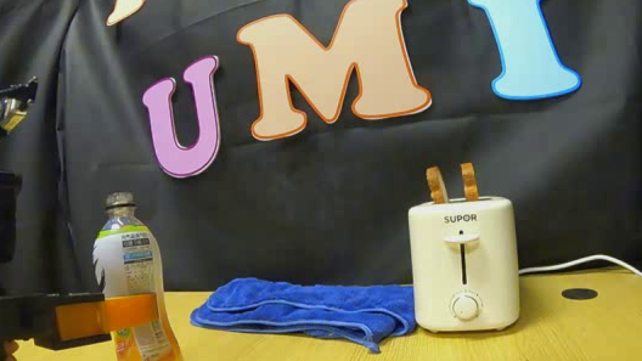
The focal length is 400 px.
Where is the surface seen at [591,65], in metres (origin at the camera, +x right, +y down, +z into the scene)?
(0.466, -0.263, 0.550)

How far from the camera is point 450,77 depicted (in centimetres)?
70.8

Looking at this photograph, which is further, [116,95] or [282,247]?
[116,95]

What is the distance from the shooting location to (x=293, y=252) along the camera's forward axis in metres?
0.820

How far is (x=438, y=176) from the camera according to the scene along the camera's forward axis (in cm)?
51.6

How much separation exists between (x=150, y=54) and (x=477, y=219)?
3.414 ft

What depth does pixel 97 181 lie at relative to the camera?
1040 millimetres

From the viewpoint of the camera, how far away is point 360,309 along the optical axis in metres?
0.457

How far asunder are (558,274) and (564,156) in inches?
9.16

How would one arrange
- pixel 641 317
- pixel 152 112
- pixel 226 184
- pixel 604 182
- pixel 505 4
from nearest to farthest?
pixel 641 317
pixel 604 182
pixel 505 4
pixel 226 184
pixel 152 112

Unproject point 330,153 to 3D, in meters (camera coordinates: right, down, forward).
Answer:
(0.018, -0.063, 0.797)

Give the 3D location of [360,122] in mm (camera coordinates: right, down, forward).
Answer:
(77, -135, 776)

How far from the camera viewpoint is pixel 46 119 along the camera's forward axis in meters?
1.093

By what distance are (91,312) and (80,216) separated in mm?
1001

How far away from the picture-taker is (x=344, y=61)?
2.600ft

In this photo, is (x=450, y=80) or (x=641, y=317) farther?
(x=450, y=80)

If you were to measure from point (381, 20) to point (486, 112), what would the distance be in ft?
1.059

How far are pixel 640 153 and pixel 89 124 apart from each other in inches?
54.98

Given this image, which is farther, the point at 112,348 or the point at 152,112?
the point at 152,112

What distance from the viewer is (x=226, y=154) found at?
2.896ft

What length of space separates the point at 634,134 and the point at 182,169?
957 mm

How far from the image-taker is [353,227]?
0.777 metres

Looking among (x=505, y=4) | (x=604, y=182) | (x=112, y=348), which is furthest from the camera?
(x=505, y=4)
